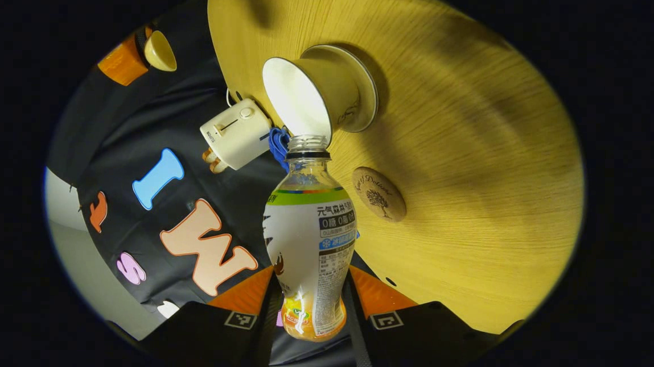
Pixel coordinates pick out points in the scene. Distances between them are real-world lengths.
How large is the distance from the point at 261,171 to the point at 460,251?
66.1cm

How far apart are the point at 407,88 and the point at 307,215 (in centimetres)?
10.6

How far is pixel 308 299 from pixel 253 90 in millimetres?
465

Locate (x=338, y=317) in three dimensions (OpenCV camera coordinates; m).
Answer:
(0.011, 0.117, 0.105)

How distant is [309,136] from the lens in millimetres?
104

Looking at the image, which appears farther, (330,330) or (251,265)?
(251,265)

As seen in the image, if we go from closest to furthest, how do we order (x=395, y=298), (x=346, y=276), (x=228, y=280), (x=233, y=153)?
(x=395, y=298) < (x=346, y=276) < (x=233, y=153) < (x=228, y=280)

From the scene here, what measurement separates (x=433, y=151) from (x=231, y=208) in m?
0.662

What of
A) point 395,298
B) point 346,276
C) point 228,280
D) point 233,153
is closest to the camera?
point 395,298

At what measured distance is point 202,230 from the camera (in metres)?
0.553

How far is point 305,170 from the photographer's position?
10.4 centimetres

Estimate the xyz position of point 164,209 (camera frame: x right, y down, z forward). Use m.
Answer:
(-0.677, 0.111, 0.529)

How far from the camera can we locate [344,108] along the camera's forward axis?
10.3 cm

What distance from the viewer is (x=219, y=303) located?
64 millimetres

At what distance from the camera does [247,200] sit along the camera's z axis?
2.043ft

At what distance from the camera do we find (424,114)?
0.097 m

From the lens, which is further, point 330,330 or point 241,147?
point 241,147

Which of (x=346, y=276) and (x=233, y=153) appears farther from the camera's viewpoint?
(x=233, y=153)

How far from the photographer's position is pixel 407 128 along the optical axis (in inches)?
4.70

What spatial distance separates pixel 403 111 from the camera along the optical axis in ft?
0.363

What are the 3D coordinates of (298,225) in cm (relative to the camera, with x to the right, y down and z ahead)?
(-1.4, 2.4, 8.7)

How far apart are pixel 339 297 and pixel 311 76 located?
0.158 metres

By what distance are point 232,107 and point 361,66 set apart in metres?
0.407
